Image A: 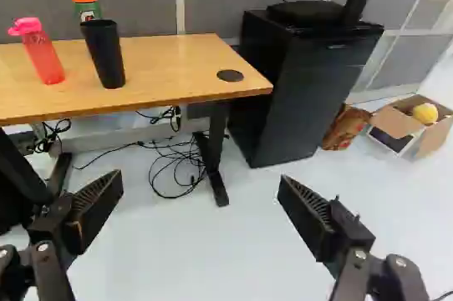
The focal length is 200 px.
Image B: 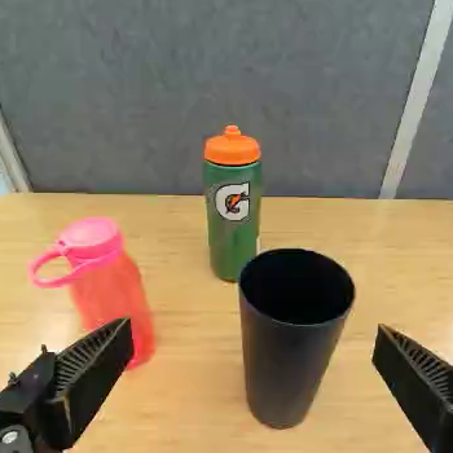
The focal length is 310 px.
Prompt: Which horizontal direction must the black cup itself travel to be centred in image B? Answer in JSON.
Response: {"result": "left"}

